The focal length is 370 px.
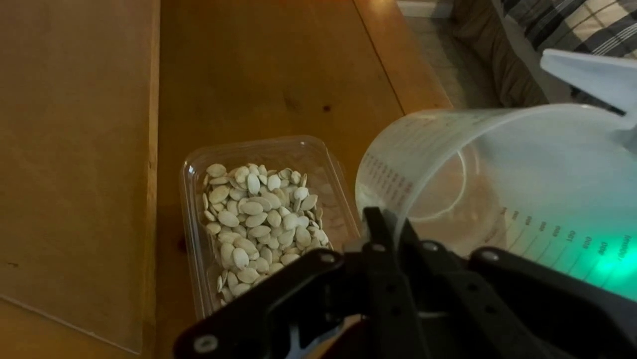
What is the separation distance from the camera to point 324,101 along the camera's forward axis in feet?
1.59

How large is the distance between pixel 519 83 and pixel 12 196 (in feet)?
7.31

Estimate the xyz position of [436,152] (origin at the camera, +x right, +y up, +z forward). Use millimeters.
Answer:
(45, 11, 140)

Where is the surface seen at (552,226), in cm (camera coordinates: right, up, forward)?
(12.2, -2.4, 19.2)

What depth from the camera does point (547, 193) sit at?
19.3cm

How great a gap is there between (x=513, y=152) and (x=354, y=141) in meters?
0.27

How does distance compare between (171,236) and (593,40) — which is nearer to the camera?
(171,236)

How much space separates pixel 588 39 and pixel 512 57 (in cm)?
59.2

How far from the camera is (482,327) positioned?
8.1 centimetres

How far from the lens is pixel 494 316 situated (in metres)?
0.09

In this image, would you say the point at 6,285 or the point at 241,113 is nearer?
the point at 6,285

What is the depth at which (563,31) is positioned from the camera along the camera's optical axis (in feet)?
5.00

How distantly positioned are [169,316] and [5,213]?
21.1 cm

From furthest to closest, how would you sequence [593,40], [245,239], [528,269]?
[593,40] > [245,239] > [528,269]

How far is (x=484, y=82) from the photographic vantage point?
2.27 metres

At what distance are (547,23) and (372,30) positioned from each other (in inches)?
55.93

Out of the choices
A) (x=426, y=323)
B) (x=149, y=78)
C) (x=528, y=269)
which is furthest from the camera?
(x=149, y=78)

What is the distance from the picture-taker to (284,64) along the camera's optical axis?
0.52 meters

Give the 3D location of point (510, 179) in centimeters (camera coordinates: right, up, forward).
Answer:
(10.6, 0.1, 20.5)

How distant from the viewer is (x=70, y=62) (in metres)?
0.20

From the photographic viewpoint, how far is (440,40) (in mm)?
2447
